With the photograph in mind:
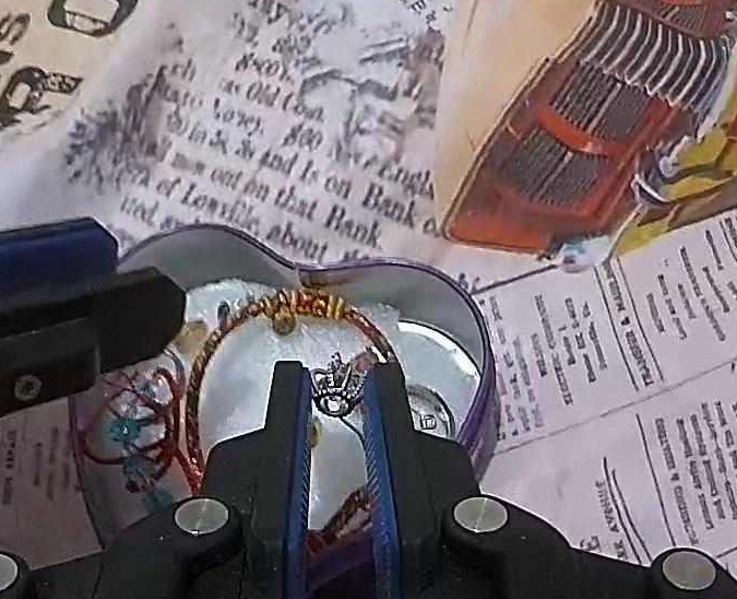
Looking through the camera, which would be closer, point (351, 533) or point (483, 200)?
point (351, 533)

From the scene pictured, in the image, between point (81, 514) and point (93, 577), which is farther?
point (81, 514)

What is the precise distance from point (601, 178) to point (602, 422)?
84 millimetres

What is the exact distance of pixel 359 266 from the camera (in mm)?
162

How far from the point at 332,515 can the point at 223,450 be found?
44 millimetres

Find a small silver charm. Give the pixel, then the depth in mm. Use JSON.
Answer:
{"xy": [342, 377], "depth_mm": 153}

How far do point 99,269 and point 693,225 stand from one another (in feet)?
0.547

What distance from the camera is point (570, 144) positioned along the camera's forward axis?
0.688 feet

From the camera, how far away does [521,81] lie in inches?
8.42

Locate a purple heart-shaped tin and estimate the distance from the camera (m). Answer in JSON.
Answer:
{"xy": [473, 339], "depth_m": 0.147}

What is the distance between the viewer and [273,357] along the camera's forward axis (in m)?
0.158

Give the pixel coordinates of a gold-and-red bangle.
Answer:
(304,304)

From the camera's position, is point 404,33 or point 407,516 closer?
point 407,516

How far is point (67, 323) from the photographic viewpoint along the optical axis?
0.107 metres

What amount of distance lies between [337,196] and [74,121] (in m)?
0.089

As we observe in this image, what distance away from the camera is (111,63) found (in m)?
0.208

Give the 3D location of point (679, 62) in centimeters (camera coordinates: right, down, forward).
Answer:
(11.9, -8.6, 22.5)

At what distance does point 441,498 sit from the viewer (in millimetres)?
88

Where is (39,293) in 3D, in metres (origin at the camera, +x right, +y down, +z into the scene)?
(-0.056, 0.000, 0.106)

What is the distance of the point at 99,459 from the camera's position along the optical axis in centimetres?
14.3
